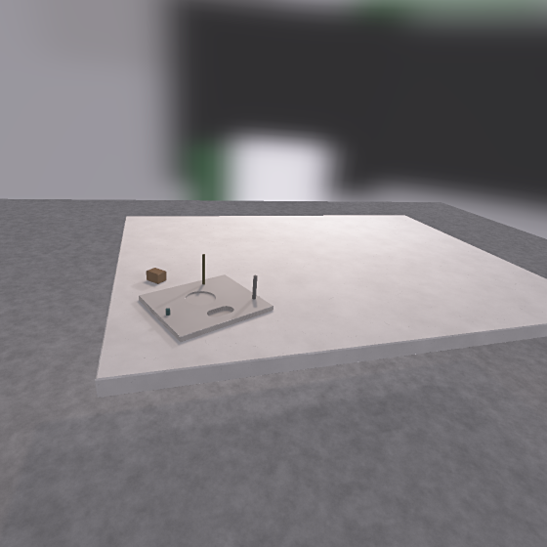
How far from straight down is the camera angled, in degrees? 66 deg
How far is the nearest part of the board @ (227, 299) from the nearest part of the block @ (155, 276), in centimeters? 4.0 centimeters
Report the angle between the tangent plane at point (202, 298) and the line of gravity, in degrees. 89 deg
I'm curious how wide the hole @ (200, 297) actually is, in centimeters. 5.3 centimeters
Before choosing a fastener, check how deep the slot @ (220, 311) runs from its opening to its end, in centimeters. 0.7 centimeters
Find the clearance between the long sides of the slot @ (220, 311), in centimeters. 2.5 centimeters
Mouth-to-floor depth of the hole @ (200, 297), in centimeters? 0.4 centimeters
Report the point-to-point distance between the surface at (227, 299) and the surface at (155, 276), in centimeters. 15.3 centimeters
